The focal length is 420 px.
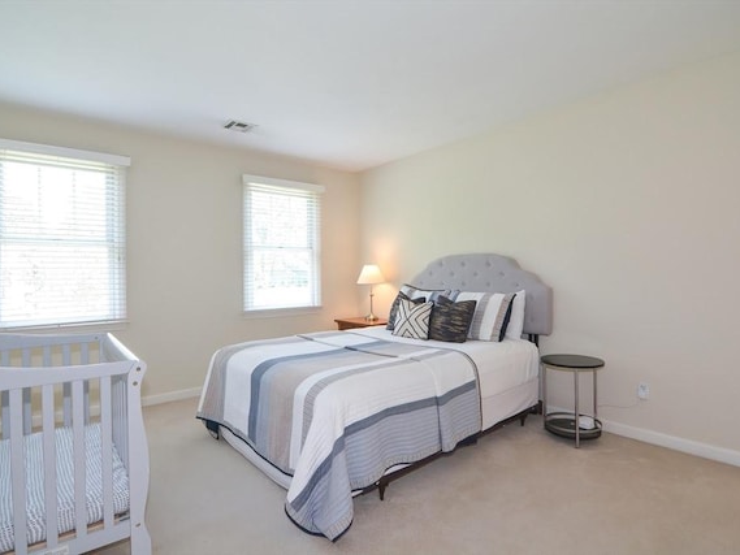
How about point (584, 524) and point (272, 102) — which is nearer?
point (584, 524)

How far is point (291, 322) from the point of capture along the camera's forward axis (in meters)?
4.80

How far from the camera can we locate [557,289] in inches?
134

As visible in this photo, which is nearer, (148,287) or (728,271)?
(728,271)

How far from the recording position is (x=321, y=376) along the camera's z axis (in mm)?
2197

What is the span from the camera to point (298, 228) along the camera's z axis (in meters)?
4.89

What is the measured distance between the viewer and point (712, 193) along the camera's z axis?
8.62ft

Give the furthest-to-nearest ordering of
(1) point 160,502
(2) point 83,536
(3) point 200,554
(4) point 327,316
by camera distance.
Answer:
(4) point 327,316 → (1) point 160,502 → (3) point 200,554 → (2) point 83,536

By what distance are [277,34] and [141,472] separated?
2208 millimetres

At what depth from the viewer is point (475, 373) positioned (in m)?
2.66

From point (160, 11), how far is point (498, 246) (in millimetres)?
3028

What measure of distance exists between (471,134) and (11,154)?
3849 mm

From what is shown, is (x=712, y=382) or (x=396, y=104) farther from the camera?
(x=396, y=104)

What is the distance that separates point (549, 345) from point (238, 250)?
3150 millimetres

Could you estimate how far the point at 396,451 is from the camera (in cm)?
213

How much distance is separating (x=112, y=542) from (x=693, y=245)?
11.4 feet

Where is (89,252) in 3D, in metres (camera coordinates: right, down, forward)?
(-2.41, -0.21, 3.55)

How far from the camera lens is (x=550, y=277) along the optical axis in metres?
3.45

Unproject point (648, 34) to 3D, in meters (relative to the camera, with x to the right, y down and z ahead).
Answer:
(1.54, -1.35, 2.31)

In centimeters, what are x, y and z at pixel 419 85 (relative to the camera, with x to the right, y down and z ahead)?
(34, -134, 289)

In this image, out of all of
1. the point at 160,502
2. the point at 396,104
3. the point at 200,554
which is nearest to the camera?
the point at 200,554

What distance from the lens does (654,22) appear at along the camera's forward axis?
86.5 inches

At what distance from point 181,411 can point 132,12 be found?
299 cm
